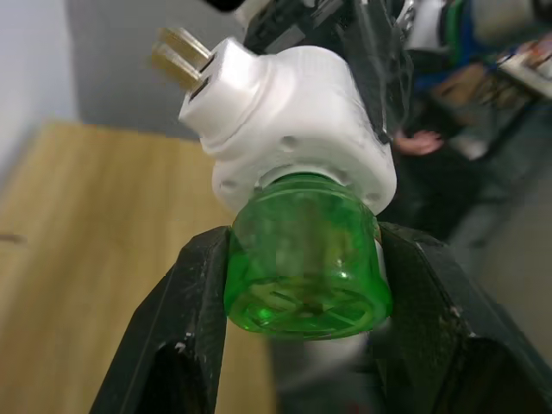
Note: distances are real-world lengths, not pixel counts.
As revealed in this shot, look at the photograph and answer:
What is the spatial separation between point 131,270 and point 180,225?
0.078m

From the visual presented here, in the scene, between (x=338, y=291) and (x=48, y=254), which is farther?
(x=48, y=254)

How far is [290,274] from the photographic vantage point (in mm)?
71

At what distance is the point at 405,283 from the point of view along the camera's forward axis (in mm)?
76

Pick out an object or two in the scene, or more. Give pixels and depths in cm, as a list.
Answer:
- green liquid bottle (304, 263): 7.2 cm

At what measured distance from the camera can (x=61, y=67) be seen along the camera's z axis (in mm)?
589

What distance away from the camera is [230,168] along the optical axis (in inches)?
4.01

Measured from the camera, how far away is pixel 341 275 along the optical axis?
0.072 meters

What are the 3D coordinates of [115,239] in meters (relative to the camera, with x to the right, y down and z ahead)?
(-0.170, 0.036, 0.370)

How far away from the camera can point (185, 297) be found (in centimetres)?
6.5

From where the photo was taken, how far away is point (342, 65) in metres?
0.103

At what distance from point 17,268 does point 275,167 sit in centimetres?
34.5

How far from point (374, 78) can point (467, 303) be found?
0.071 m

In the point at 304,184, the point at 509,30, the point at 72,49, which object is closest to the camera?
the point at 304,184

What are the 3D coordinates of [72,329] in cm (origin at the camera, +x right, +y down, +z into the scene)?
(-17.5, 10.8, 29.8)

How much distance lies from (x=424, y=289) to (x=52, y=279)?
1.169 ft

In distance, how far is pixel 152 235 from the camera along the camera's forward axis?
38.5cm

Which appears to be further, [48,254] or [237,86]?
[48,254]
